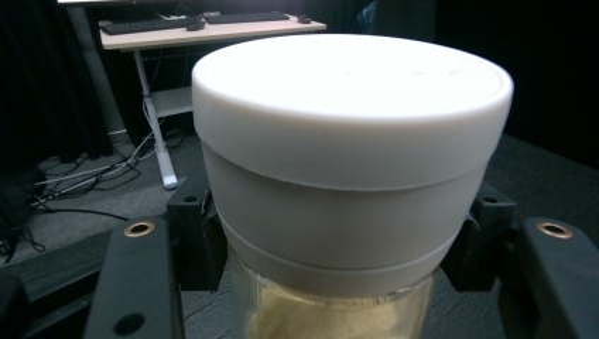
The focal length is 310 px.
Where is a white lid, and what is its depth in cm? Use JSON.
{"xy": [352, 99], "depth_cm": 5.2}
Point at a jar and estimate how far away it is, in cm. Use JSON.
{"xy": [353, 163], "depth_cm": 5.0}
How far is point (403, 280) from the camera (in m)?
0.068
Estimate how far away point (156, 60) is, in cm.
175.8
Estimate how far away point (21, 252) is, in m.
1.173
